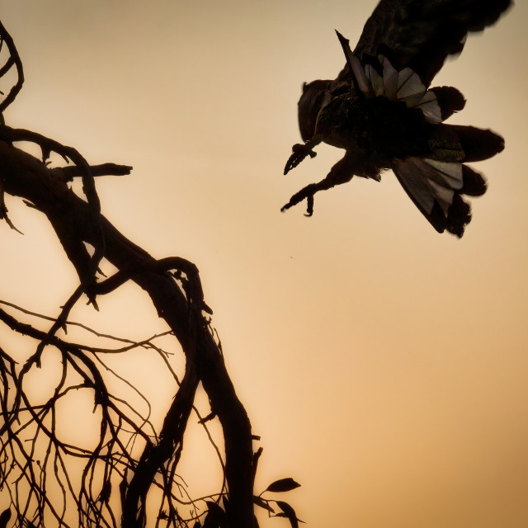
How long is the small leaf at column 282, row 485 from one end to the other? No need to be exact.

Approx. 6 centimeters.

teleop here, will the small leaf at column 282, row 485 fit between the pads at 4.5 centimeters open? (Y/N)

Y.

